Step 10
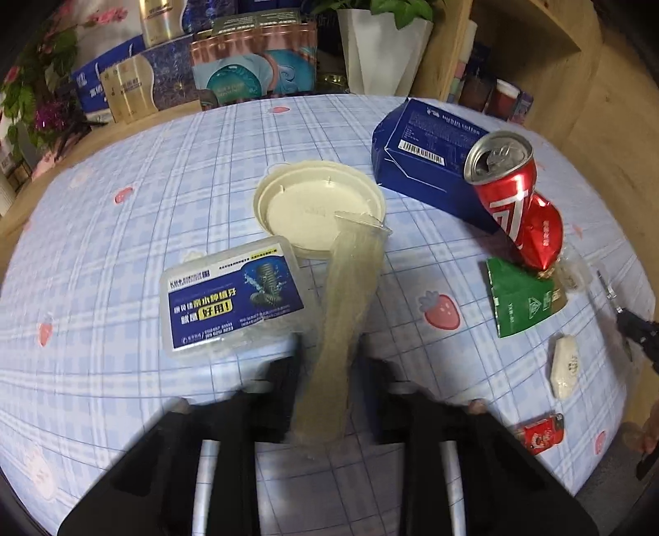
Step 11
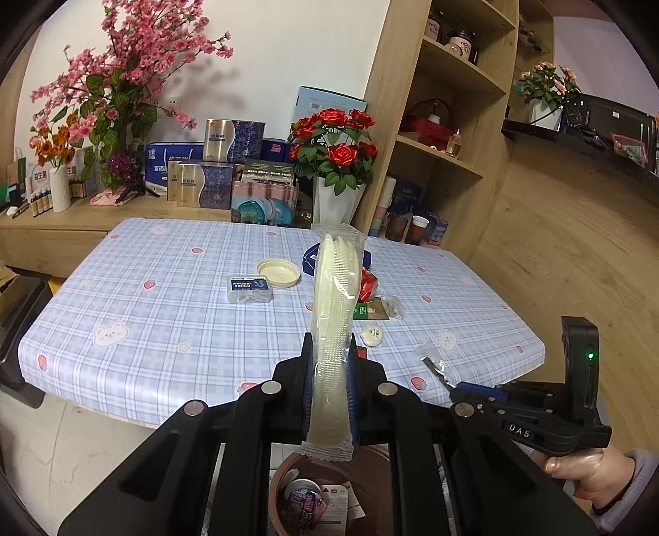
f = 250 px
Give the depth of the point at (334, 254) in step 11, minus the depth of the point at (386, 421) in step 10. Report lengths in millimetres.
74

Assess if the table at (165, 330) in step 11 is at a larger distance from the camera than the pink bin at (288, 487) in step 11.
no

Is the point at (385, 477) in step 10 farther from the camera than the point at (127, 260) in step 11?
no

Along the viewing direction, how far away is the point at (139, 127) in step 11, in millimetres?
715

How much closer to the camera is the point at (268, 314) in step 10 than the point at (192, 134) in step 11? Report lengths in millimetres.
731

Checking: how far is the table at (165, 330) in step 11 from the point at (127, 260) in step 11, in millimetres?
253

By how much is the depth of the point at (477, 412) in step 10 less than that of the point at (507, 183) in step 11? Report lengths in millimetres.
731

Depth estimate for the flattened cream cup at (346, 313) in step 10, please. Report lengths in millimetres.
123

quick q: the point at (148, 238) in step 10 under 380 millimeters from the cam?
yes

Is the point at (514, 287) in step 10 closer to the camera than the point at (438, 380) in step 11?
yes

